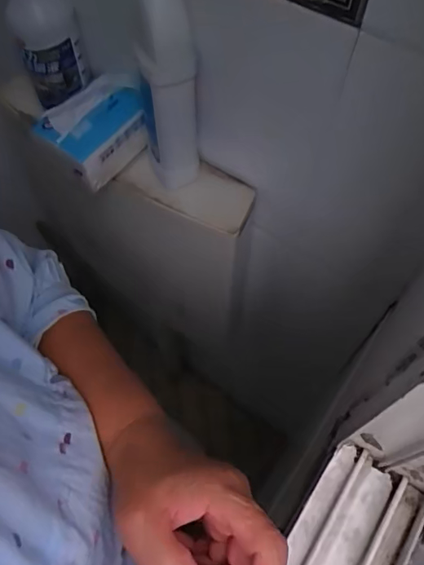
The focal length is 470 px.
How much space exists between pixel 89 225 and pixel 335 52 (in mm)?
575

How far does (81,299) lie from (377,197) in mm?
312

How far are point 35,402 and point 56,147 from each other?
0.992ft

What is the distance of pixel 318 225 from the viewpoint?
0.543m

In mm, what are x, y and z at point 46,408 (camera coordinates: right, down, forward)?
(-103, 78, 298)

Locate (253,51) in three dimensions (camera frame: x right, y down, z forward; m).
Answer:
(0.036, -0.200, 0.388)

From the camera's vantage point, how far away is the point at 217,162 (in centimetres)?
53.6

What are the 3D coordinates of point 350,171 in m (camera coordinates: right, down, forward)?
(0.143, -0.115, 0.473)

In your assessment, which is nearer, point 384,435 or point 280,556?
point 280,556

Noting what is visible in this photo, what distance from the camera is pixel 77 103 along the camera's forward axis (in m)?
0.495

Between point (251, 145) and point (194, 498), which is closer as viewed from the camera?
point (194, 498)

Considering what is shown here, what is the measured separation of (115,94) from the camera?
1.630ft

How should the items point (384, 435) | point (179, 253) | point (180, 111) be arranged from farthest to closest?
point (179, 253) → point (180, 111) → point (384, 435)

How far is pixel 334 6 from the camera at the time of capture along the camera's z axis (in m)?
0.311

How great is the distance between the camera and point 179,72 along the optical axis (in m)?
0.387

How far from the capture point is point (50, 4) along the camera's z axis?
0.447 meters

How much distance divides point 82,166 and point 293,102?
8.86 inches

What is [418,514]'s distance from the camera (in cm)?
32.8

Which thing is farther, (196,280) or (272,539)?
(196,280)

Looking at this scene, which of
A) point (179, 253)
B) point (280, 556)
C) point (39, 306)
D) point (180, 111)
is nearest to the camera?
point (280, 556)

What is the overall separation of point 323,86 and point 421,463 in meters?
0.301

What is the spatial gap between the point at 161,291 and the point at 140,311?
0.294ft

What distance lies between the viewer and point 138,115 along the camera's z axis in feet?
1.645
